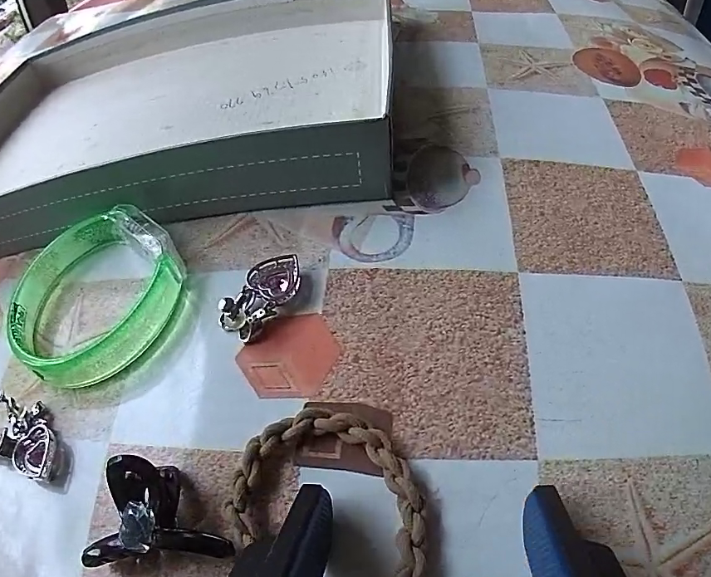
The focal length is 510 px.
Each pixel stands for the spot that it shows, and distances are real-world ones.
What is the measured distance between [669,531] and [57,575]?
0.175 metres

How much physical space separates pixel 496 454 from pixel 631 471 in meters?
0.039

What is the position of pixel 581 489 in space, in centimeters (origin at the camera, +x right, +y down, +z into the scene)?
(5.8, 5.1, 11.6)

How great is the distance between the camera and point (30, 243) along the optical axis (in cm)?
20.5

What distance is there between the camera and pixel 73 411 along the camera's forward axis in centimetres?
15.0

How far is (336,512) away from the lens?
0.121 m

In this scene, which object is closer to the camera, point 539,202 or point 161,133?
point 539,202

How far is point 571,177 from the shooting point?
7.74 inches

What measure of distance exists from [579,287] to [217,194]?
13.6 centimetres

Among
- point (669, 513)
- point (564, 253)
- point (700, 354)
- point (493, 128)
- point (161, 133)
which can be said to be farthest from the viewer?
point (161, 133)

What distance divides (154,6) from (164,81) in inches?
10.03

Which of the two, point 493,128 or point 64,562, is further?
point 493,128

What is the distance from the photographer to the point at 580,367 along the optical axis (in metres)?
0.140

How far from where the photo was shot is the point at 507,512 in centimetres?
11.5

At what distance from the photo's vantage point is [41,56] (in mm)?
327

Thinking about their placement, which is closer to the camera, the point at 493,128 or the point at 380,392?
the point at 380,392

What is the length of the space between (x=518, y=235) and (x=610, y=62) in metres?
0.182

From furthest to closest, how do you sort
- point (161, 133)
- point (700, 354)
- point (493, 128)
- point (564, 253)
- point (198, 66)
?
point (198, 66), point (161, 133), point (493, 128), point (564, 253), point (700, 354)

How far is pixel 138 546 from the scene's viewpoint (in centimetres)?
10.5

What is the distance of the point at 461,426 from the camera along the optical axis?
0.132m

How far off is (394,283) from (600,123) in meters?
0.145

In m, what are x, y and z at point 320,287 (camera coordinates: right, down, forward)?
(-0.012, 0.000, 0.170)

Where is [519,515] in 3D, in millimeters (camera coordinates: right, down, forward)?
(41, 56, 114)
